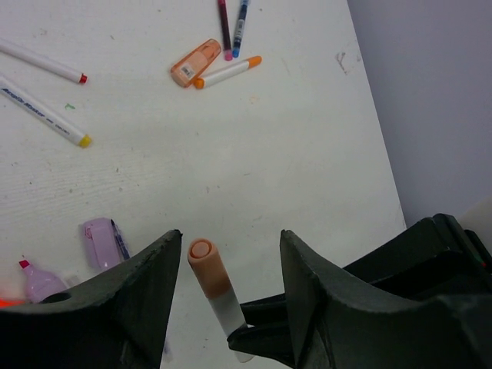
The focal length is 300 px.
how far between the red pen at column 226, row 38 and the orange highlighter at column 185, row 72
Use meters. 0.098m
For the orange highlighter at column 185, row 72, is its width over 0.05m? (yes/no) no
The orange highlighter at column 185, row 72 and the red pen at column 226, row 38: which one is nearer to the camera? the orange highlighter
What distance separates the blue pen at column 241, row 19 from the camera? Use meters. 0.414m
